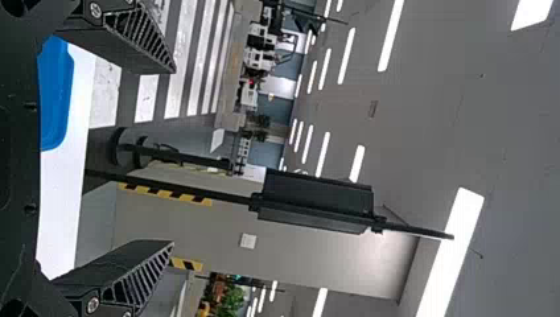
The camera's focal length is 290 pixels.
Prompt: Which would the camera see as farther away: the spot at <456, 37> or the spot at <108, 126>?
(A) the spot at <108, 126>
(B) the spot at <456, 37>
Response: B

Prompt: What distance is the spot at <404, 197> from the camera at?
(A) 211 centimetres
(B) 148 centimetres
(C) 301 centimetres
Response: C

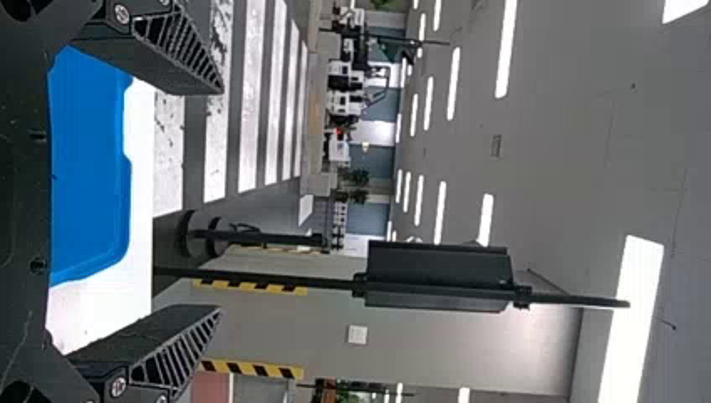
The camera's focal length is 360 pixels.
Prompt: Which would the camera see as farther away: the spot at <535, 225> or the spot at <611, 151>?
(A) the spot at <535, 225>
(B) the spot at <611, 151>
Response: A

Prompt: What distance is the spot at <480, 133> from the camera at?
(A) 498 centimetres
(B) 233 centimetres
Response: A

